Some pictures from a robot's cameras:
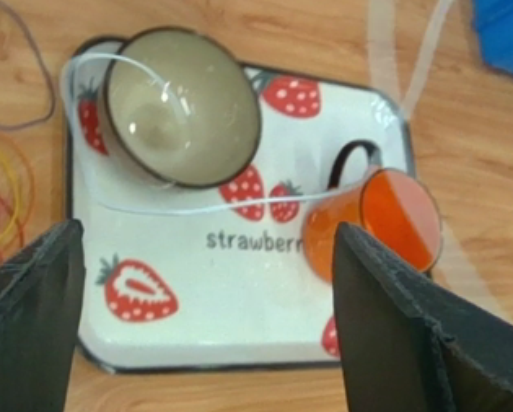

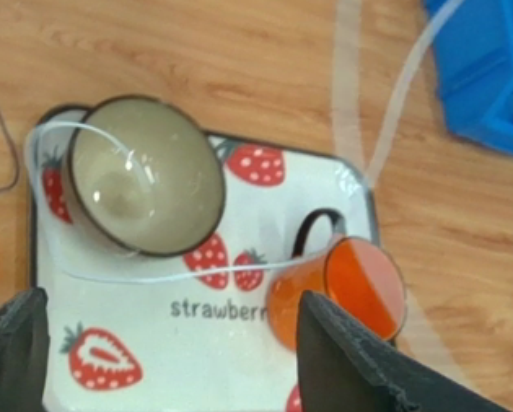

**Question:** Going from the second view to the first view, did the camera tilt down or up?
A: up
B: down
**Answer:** B

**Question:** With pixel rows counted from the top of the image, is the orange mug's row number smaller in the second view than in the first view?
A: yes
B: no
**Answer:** B

